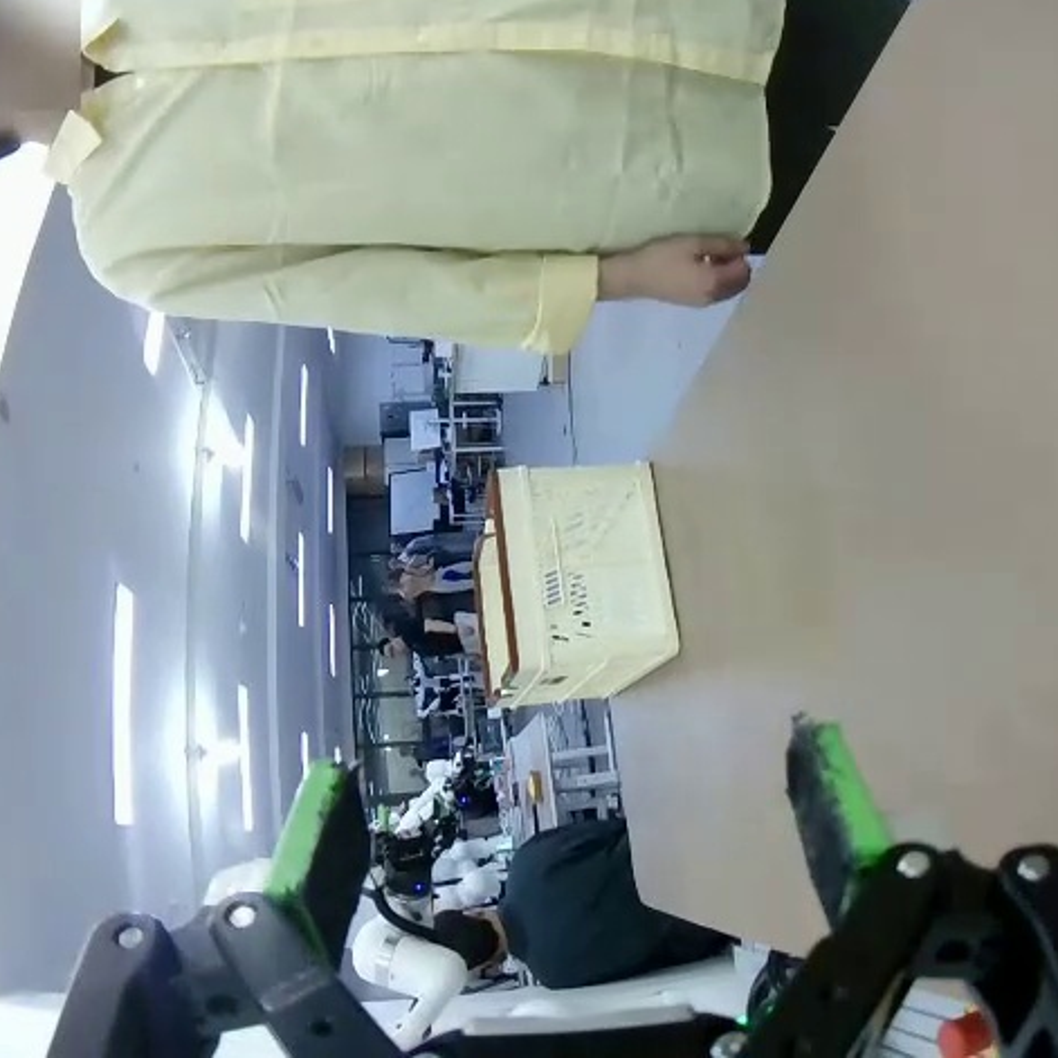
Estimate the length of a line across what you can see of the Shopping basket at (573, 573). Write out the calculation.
Real size ≈ 19.5 cm
Opposite edges: (511, 587), (671, 580)
Apparent size = √((671 − 511)² + (587 − 580)²) = 160 px
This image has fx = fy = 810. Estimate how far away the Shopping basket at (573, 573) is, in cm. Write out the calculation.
Distance = focal length × real size ÷ apparent size = 810 × 19.5 ÷ 160 = 98.7 cm
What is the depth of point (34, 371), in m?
2.519
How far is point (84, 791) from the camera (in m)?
2.725
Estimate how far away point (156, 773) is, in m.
3.565
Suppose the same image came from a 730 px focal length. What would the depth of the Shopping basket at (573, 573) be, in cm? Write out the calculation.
Distance = focal length × real size ÷ apparent size = 730 × 19.5 ÷ 160 = 89.0 cm
